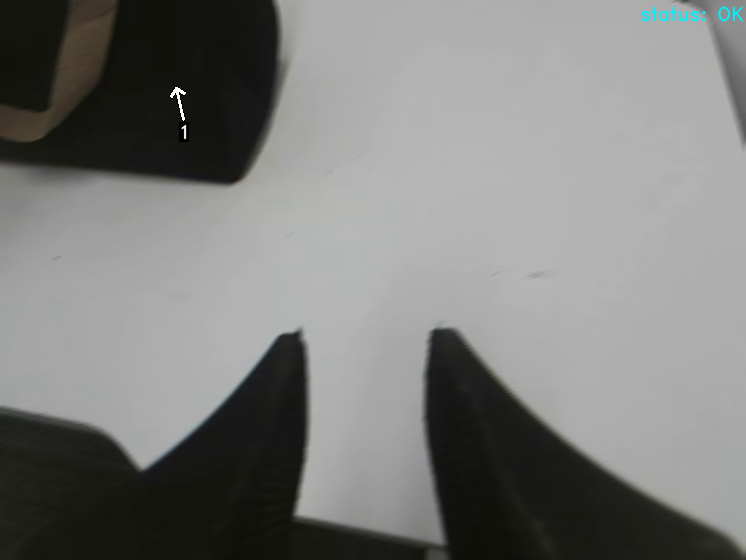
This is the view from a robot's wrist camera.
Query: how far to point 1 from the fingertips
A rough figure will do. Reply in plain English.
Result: From the end effector fingertips to point 1 it is 12 in.
